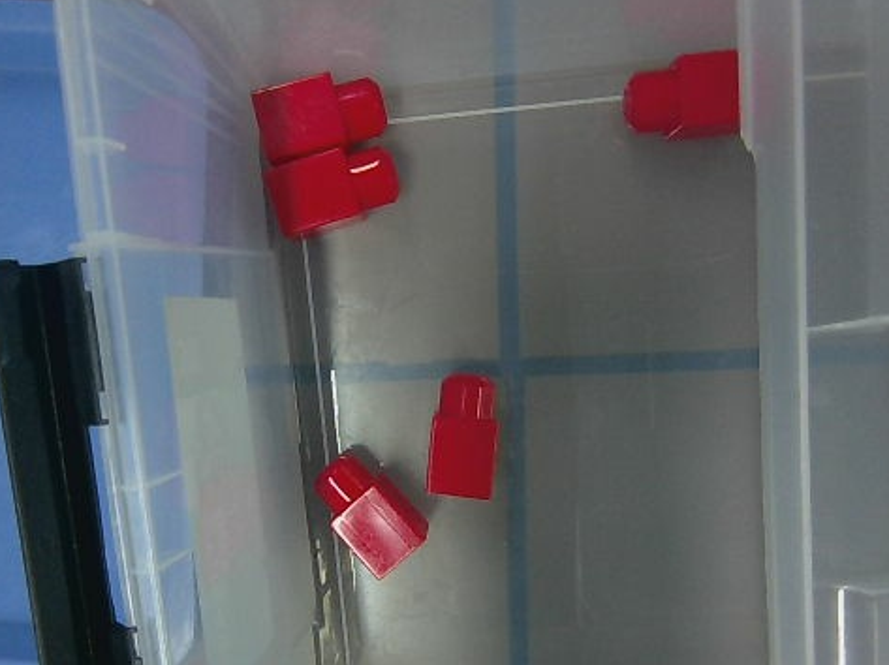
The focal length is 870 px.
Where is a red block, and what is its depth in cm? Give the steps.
Pixel: (463, 451)
Edge pixels: (458, 494), (471, 375)
Apparent size = √((471 − 458)² + (494 − 375)²) = 120 px
Actual size ≈ 5.7 cm
Distance = focal length × actual size / apparent size = 870 × 5.7 / 120 = 41.3 cm
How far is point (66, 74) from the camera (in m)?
0.26
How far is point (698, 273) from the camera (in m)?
0.42
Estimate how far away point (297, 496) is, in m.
0.44
